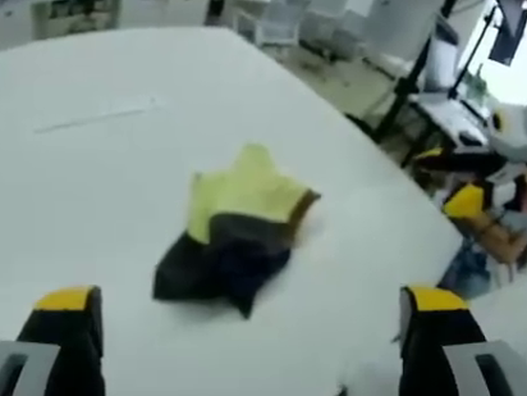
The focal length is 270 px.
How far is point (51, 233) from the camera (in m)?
0.280
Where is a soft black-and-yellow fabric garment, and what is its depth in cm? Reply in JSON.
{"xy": [246, 208], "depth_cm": 30.0}
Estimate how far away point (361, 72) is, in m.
3.890
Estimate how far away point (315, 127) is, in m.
0.623
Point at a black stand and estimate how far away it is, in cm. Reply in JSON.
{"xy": [408, 85], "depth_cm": 70.0}
